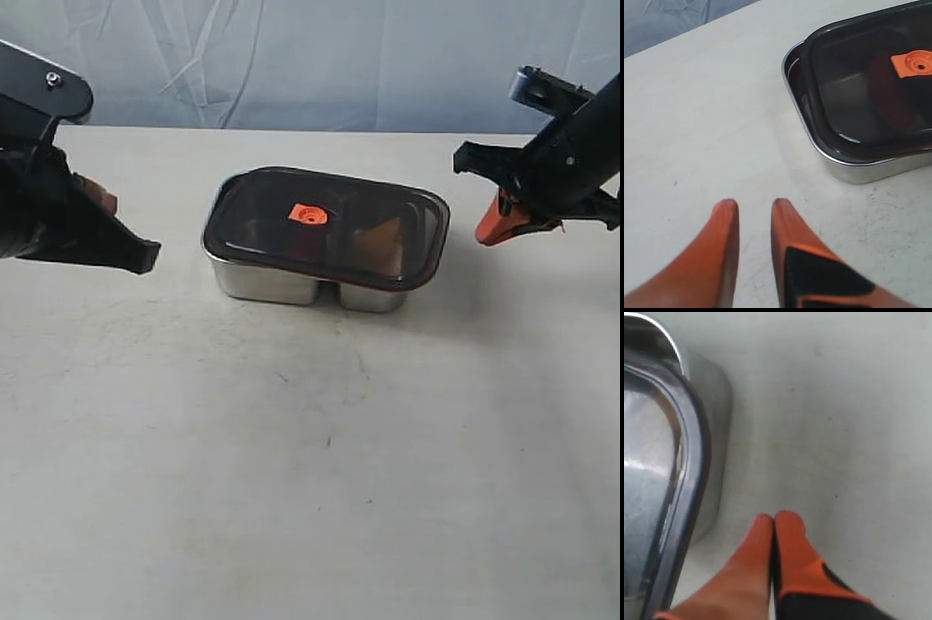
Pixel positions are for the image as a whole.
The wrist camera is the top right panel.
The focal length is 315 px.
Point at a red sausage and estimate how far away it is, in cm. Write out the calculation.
Pixel: (887, 89)
Opposite edges: (872, 100), (899, 88)
Size in pixels = √((899 − 872)² + (100 − 88)²) = 30 px
Actual size ≈ 2.3 cm
Depth = focal length × actual size ÷ size in pixels = 315 × 2.3 ÷ 30 = 24.1 cm
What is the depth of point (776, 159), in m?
0.33
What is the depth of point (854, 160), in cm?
23.9
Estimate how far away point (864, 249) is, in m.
0.27
